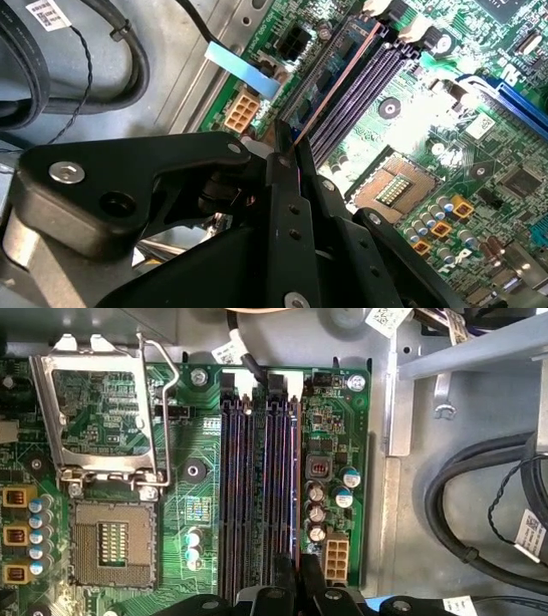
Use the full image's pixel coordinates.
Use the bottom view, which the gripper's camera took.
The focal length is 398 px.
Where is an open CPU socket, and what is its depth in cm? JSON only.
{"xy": [112, 543], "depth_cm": 18.9}
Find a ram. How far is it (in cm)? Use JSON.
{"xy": [296, 499], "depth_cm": 17.7}
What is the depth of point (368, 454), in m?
0.194
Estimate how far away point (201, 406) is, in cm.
18.4
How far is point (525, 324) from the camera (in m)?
0.088
